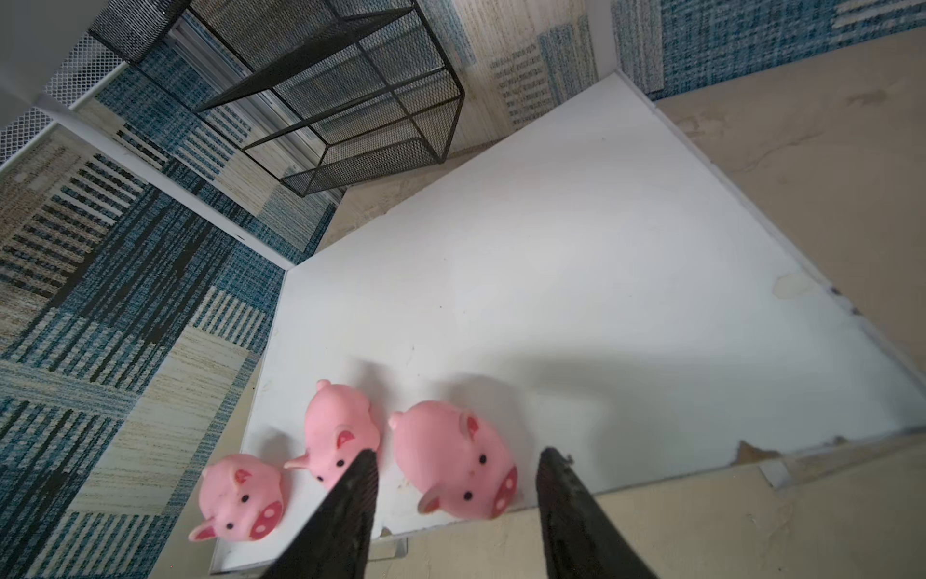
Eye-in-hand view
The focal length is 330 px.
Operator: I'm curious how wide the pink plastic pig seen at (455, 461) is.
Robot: 36 mm
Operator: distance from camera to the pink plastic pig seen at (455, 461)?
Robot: 112 mm
